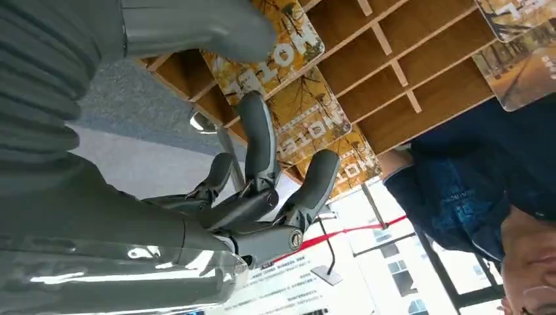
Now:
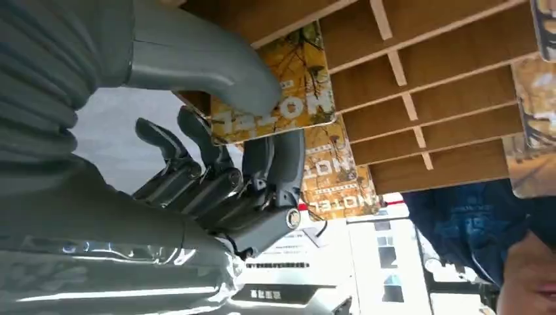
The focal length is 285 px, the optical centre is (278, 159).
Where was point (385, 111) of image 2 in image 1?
[361, 57]
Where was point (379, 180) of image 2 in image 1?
[374, 138]
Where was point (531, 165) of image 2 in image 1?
[510, 76]
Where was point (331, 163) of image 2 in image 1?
[323, 122]
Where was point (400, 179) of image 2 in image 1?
[394, 132]
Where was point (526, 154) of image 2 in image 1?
[502, 68]
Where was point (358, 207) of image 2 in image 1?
[362, 173]
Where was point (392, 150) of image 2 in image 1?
[377, 99]
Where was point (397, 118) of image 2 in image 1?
[371, 57]
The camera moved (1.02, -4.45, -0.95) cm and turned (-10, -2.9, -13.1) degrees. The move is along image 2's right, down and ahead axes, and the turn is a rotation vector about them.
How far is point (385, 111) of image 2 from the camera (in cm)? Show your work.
Same point in image 1: (361, 57)
Lens distortion: small
Without the rotation = (361, 57) rotated by (10, 2.9, 13.1) degrees = (413, 21)
Disparity in y = 21 - 111 = -90 px
Pixels from centre = 21 - 159 = -138 px
Depth = (focal length * move down - pixels from centre * move ahead) / disparity = (285 * (-4.45) - (-138) * (-0.95)) / (-90) = (-1268.25 - 131.1) / (-90) = -1399.35 / (-90) = 15.5 cm
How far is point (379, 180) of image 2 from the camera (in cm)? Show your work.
Same point in image 1: (374, 138)
Lens distortion: small
Without the rotation = (374, 138) rotated by (10, 2.9, 13.1) degrees = (401, 112)
Disparity in y = 112 - 180 = -68 px
Pixels from centre = 112 - 159 = -47 px
Depth = (focal length * move down - pixels from centre * move ahead) / disparity = (285 * (-4.45) - (-47) * (-0.95)) / (-68) = (-1268.25 - 44.65) / (-68) = -1312.9 / (-68) = 19.3 cm
